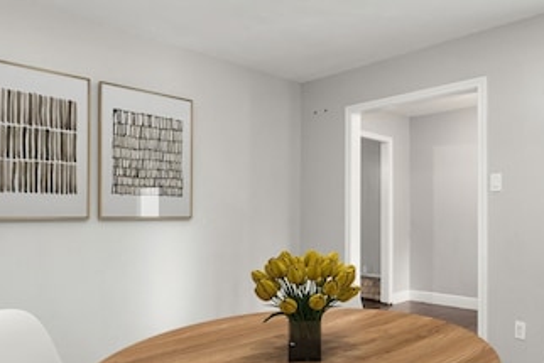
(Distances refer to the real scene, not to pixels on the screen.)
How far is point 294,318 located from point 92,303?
97.0 inches

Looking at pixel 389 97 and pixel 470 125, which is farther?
pixel 470 125

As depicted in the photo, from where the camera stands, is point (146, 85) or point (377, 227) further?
point (377, 227)

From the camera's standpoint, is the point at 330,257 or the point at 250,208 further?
the point at 250,208

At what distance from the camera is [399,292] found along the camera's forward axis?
5.75m

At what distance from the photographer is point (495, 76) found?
312 cm

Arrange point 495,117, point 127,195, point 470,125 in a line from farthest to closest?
point 470,125 → point 127,195 → point 495,117

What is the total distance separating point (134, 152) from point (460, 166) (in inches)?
141

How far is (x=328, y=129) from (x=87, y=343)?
8.50 feet

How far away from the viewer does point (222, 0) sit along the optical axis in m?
3.12

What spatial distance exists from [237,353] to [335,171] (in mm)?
3019

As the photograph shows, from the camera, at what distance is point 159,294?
3797 mm

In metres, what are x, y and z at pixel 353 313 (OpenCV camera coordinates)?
(0.37, 0.59, 2.06)

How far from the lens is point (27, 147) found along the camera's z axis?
3.30 meters

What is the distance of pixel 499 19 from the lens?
3008mm

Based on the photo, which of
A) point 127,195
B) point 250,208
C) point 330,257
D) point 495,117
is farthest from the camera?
point 250,208

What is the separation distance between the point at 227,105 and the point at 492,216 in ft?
7.87

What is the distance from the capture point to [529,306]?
2804 mm

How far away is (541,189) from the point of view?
110 inches

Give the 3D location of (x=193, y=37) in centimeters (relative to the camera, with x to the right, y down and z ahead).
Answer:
(-53, -105, 379)

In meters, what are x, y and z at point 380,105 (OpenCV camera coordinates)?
(0.97, -0.67, 4.08)

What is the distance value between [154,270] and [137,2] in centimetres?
186

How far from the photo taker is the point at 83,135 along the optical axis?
3.51m
